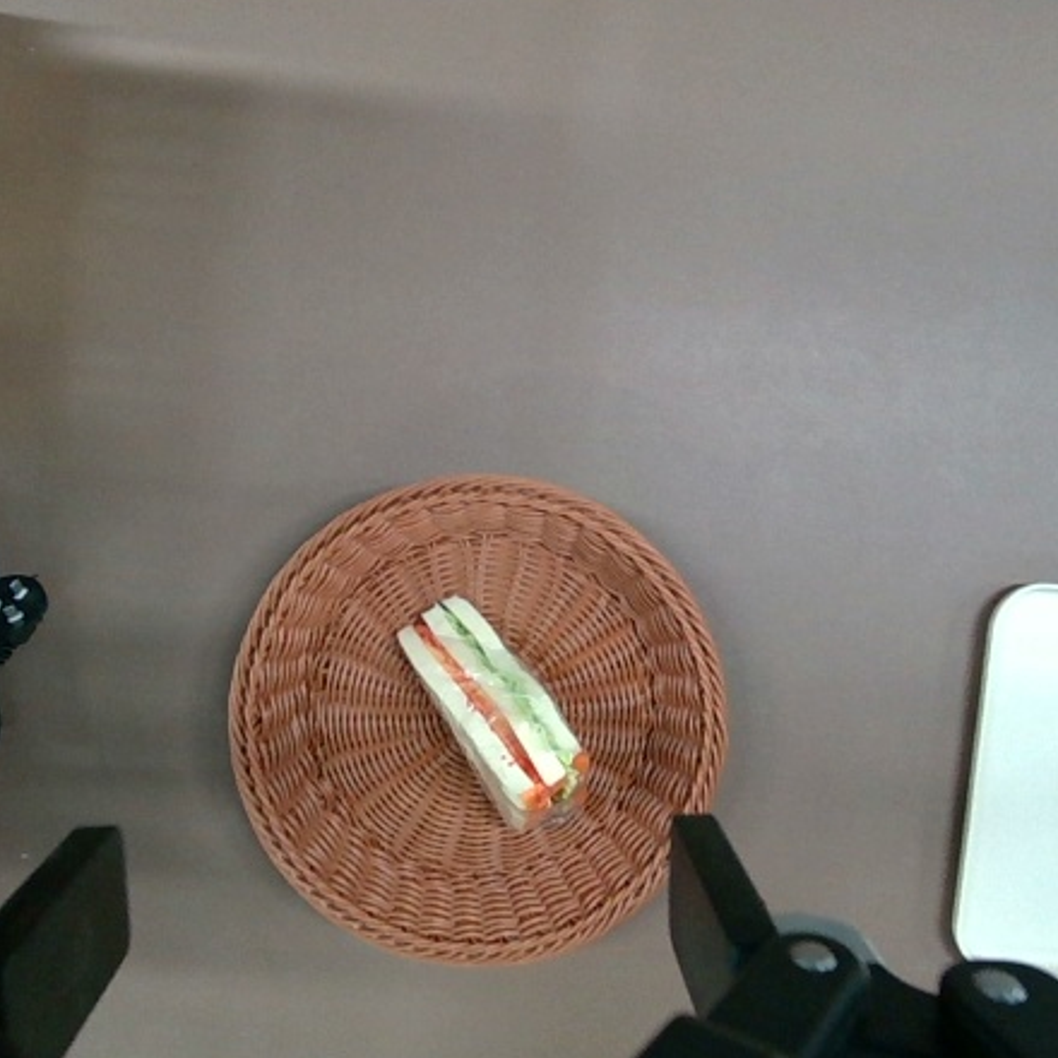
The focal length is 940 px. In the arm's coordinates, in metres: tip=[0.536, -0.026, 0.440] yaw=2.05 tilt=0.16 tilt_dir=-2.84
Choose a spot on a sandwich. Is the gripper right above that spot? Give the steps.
Sandwich: at (494, 710)
Where the gripper would land: (484, 593)
Error right in the image ≈ 0.005 m
Error up in the image ≈ -0.056 m
Image right, in the arm's axes = (cos(yaw), sin(yaw)) = (cos(2.05), sin(2.05)) = (-0.461, 0.887)
Image up, in the arm's axes = (-sin(yaw), cos(yaw)) = (-0.887, -0.461)
Move = error right * image right + error up * image up = 0.005 * (-0.461, 0.887) + (-0.056) * (-0.887, -0.461) = (0.047, 0.030) m
Goal = tip + move = (0.536, -0.026) + (0.047, 0.030) = (0.583, 0.004) m
Length of the move = sqrt(0.047^2 + 0.030^2) = 0.056 m
Lined up (within 0.02 m)? 0.056 >= 0.02, so no
